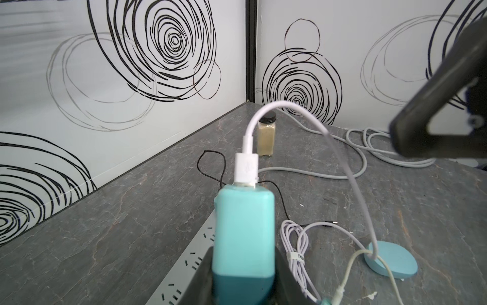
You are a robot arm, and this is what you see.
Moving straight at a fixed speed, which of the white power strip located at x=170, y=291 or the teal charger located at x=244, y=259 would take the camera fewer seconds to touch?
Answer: the teal charger
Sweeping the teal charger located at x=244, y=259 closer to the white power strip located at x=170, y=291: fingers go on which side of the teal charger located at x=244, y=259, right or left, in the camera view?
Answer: right
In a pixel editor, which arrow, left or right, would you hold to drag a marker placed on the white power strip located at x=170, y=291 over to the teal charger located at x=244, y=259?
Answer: right
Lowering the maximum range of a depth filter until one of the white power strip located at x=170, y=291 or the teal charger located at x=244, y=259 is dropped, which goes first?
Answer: the white power strip
